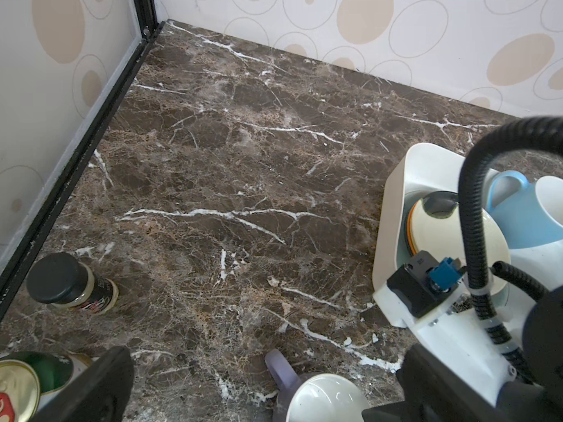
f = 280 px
depth of pixel (200, 347)
Answer in a sentence.
Pixel (200, 347) sits about 32.2cm away.
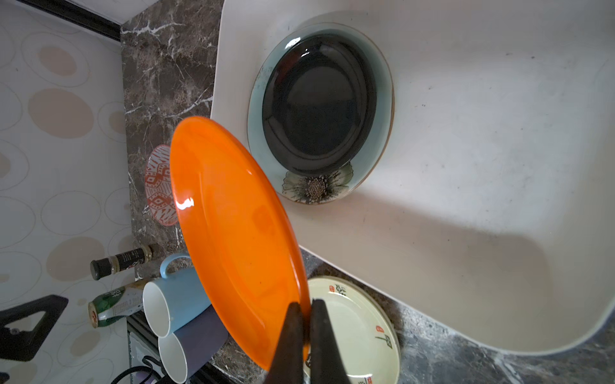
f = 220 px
depth of pixel (392, 226)
Answer in a sentence.
Pixel (392, 226) sits about 24.5cm away.
